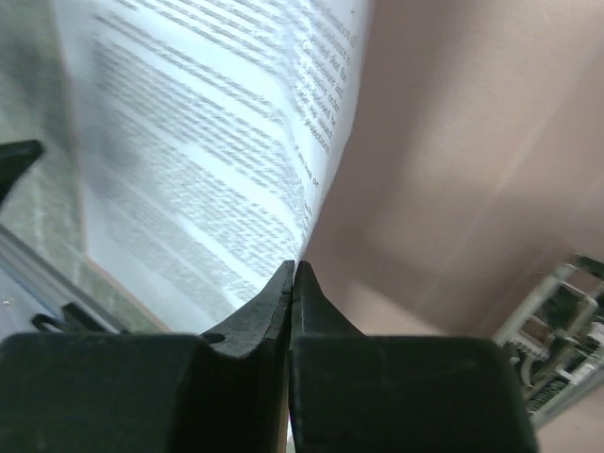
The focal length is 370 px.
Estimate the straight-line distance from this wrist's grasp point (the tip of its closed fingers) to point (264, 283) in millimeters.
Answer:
44

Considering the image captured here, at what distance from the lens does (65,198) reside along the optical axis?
284 millimetres

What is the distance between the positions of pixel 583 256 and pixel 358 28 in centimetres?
9.4

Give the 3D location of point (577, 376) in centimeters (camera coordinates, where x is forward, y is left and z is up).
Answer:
(11.7, -8.5, -4.8)

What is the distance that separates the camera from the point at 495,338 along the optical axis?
0.420 ft

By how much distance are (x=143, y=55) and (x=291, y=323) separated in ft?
0.495

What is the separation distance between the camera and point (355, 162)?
0.436 ft

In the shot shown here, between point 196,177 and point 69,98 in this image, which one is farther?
point 69,98

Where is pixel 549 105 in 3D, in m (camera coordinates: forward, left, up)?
(0.095, -0.062, 0.031)

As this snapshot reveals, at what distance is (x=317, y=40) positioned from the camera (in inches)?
4.80

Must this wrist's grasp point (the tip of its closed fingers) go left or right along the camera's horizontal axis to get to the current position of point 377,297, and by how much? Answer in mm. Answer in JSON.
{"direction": "right", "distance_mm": 33}

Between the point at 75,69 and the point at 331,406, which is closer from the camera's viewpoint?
the point at 331,406

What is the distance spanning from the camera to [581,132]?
94 millimetres

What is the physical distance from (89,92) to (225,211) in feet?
0.366

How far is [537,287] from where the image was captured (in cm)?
11.4

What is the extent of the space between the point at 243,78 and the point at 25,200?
304 millimetres

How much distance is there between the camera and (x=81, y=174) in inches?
9.96

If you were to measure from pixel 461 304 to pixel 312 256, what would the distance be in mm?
63

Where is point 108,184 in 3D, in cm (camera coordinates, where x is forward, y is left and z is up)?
(23.7, 13.0, 2.6)

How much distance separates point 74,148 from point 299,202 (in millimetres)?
183

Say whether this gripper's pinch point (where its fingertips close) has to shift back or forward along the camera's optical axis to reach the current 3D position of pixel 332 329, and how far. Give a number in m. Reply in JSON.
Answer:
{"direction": "back", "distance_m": 0.069}

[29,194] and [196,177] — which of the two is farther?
[29,194]

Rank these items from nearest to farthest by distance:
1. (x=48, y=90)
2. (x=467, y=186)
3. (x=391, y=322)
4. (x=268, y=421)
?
(x=268, y=421)
(x=467, y=186)
(x=391, y=322)
(x=48, y=90)

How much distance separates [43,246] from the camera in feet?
1.173

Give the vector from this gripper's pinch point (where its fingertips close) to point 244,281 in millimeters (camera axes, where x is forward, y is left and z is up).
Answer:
(47, 29, -12)

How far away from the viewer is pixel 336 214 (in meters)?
0.147

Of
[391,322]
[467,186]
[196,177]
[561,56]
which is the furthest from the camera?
[196,177]
